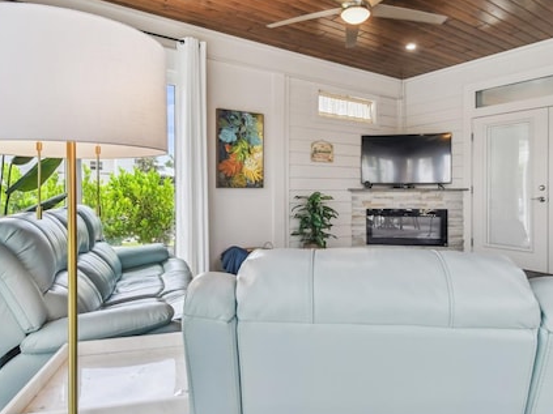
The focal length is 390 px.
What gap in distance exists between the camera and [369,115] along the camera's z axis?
19.2ft

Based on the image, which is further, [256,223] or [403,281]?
[256,223]

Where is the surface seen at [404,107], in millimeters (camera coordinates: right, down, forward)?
(2063, -1601, 6071)

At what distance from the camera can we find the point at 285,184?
4928 mm

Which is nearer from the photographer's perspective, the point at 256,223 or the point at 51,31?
the point at 51,31

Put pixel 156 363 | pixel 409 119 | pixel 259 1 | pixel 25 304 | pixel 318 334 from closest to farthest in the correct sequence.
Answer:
pixel 318 334, pixel 156 363, pixel 25 304, pixel 259 1, pixel 409 119

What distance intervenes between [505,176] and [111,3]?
4996mm

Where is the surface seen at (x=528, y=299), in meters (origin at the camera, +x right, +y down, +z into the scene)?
(0.53, 0.19, 0.80)

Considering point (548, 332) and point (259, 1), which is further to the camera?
point (259, 1)

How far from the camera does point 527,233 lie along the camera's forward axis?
15.6 ft

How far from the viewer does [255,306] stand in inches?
33.3

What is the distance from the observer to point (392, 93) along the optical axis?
19.6 ft

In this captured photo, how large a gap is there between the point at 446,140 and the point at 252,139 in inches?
110

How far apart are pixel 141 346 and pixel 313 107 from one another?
14.2ft

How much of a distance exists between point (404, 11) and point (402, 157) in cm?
291

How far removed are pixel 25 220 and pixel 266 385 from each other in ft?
5.47

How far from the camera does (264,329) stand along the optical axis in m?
0.84

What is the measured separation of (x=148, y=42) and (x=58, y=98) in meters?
0.23

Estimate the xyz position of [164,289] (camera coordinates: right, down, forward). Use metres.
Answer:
(-0.71, 0.52, 2.54)

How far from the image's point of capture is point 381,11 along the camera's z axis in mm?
2846

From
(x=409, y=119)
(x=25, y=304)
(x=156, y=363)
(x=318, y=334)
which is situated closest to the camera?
(x=318, y=334)

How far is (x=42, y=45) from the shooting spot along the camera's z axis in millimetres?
704

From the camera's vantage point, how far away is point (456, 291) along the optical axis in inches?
32.3
